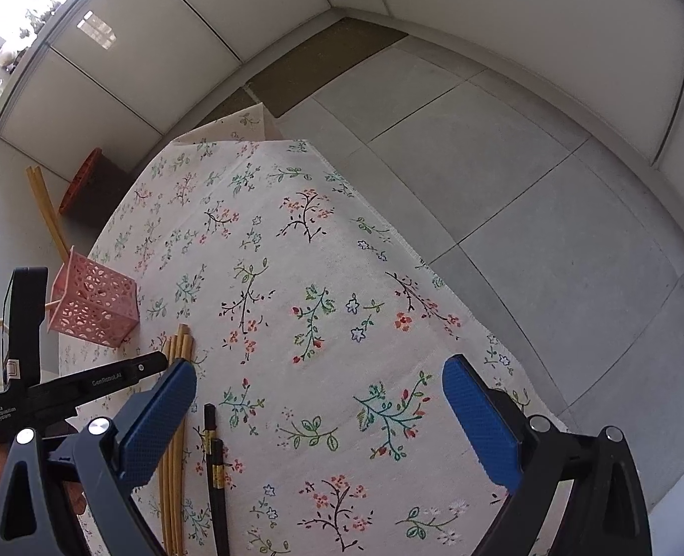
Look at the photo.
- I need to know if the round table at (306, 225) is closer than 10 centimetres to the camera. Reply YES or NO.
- NO
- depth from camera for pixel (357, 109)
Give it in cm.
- 65.4 centimetres
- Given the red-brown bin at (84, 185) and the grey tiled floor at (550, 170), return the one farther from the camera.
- the red-brown bin
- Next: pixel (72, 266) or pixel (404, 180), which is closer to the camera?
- pixel (72, 266)
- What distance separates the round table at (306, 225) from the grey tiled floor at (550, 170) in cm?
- 45.7 centimetres
